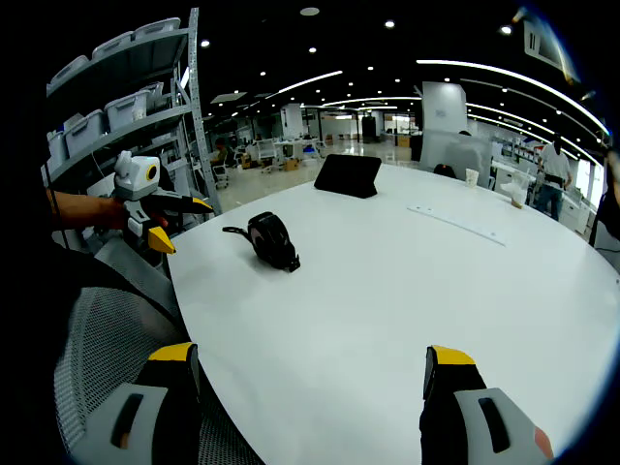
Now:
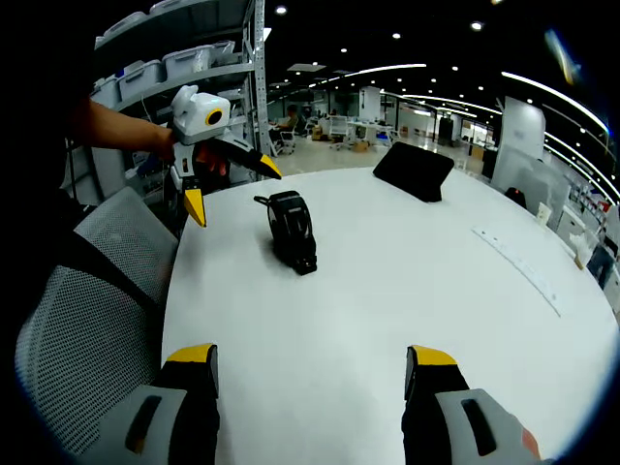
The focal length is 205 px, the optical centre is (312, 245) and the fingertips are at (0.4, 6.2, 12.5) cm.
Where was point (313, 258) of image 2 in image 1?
[296, 257]
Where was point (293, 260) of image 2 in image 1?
[281, 263]
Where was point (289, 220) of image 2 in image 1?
[272, 233]
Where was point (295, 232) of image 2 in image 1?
[279, 240]
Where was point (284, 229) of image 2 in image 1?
[269, 241]
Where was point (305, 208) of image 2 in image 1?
[281, 222]
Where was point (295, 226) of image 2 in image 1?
[278, 236]
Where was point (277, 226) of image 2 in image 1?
[263, 240]
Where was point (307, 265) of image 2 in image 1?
[293, 264]
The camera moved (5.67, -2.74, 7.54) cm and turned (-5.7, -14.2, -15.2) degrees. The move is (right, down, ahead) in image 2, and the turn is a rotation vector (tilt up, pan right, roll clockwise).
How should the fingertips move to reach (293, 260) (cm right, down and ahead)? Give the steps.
Same point in image 1: (281, 263)
Lens distortion: small
Corrected for the turn = (281, 263) rotated by (5.7, 14.2, 15.2) degrees = (331, 241)
Parallax in x = 331 - 293 = 38 px
Pixels from centre = 331 - 312 = 19 px
Depth = (focal length * move right - pixels from centre * move ahead) / parallax = (205 * 5.67 - 19 * 7.54) / 38 = (1162.35 - 143.26) / 38 = 1019.09 / 38 = 26.8 cm
Right of the camera = (x - centre x) * depth / focal length = (293 - 312) * 26.8 / 205 = -2.5 cm
Down from the camera = (y - centre y) * depth / focal length = (260 - 245) * 26.8 / 205 = 2.0 cm
From the fingertips = (right, down, depth) - fingertips = (-2.5, 2.0, 26.8) - (0.4, 6.2, 12.5) = (-2.9, -4.2, 14.3) cm
Between the fingers? no
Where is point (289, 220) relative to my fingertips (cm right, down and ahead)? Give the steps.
Same point in image 1: (272, 233)
Lens distortion: small
Corrected for the turn = (272, 233) rotated by (5.7, 14.2, 15.2) degrees = (330, 209)
Parallax in x = 330 - 289 = 41 px
Pixels from centre = 330 - 312 = 18 px
Depth = (focal length * move right - pixels from centre * move ahead) / parallax = (205 * 5.67 - 18 * 7.54) / 41 = (1162.35 - 135.72) / 41 = 1026.63 / 41 = 25.0 cm
Right of the camera = (x - centre x) * depth / focal length = (289 - 312) * 25.0 / 205 = -2.8 cm
Down from the camera = (y - centre y) * depth / focal length = (220 - 245) * 25.0 / 205 = -3.0 cm
From the fingertips = (right, down, depth) - fingertips = (-2.8, -3.0, 25.0) - (0.4, 6.2, 12.5) = (-3.2, -9.2, 12.5) cm
Between the fingers? no
